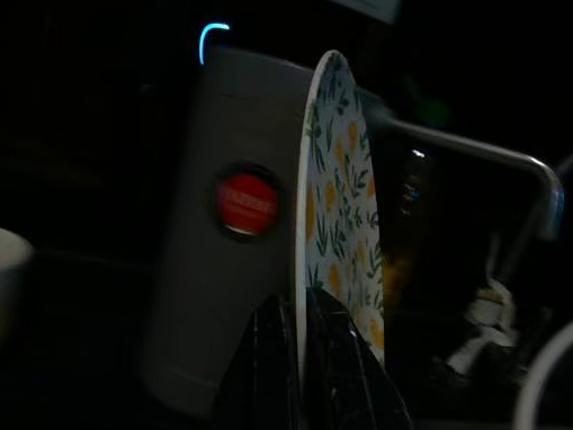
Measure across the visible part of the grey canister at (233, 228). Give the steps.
Real size ≈ 22.9 cm
Edges: (192, 415), (271, 57)
Size in pixels = sqrt((271 - 192)^2 + (415 - 57)^2) = 367 px
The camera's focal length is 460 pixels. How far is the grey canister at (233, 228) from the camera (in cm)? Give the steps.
Distance from the camera = focal length * real size / size in pixels = 460 * 22.9 / 367 = 28.7 cm
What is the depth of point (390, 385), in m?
0.08
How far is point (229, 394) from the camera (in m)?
0.08
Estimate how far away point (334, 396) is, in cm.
7.3
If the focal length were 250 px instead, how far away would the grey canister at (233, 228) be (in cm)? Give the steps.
Distance from the camera = focal length * real size / size in pixels = 250 * 22.9 / 367 = 15.6 cm
